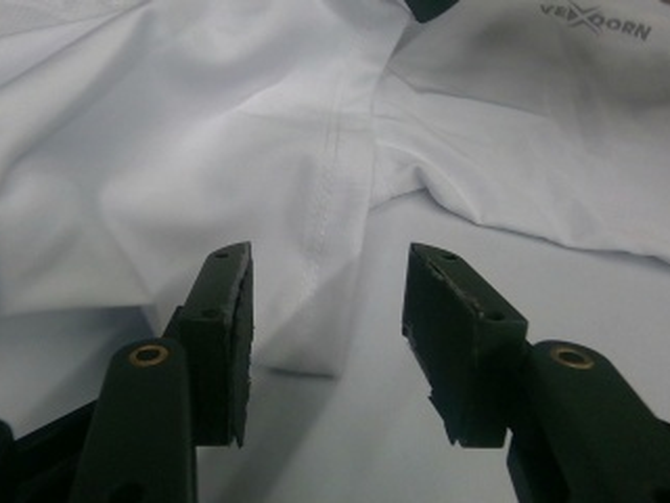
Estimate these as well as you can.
**Report the depth value at the printed logo located at <597, 22>.**
about 0.273 m

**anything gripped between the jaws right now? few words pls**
No, nothing between them

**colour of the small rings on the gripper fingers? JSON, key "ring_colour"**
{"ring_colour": "gold"}

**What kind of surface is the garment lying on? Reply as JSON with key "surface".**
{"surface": "flat, smooth white surface"}

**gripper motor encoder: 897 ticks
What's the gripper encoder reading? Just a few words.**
897 ticks

